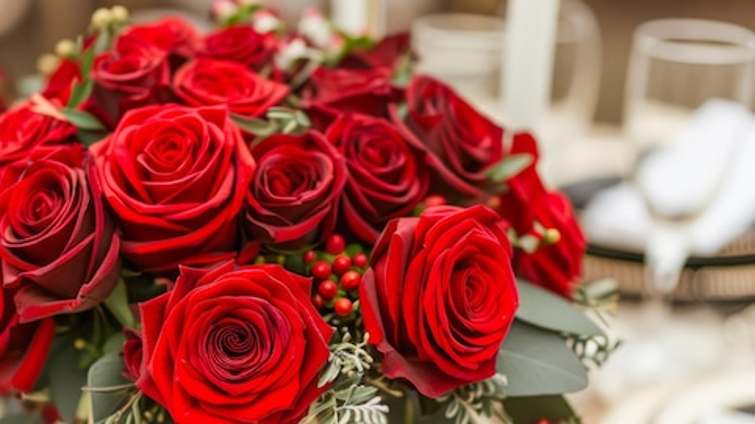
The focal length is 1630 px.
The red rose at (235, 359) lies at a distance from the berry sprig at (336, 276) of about 7.8 centimeters.
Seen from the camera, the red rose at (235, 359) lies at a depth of 72.2 centimeters.
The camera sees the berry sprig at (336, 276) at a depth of 77.0 centimeters.
